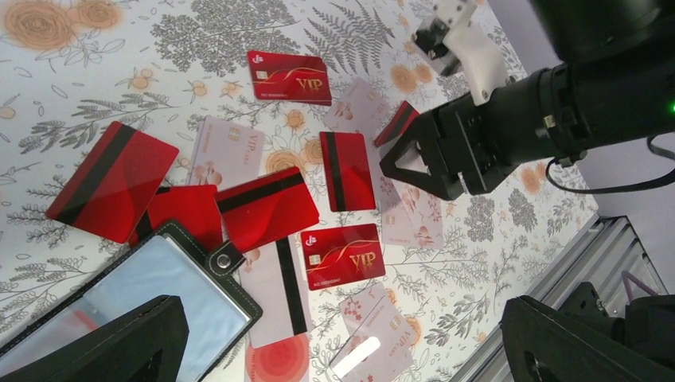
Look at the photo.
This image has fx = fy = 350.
Operator question: is the pale VIP card at pixel x=228, y=146 on the right of the gripper?
=> no
how far to the black card holder at pixel x=209, y=262 from the fingertips
Use cm. No need to be exact. Answer in a sentence.
=> Right now, the black card holder at pixel x=209, y=262 is 18 centimeters from the gripper tips.
How far ahead of the fingertips, in the direction they point, is the pale VIP card at pixel x=228, y=146 (cm)? No need to be exact. Answer in a sentence.
=> Ignoring sideways offset, the pale VIP card at pixel x=228, y=146 is ahead of the fingertips along the tool axis by 22 centimeters.
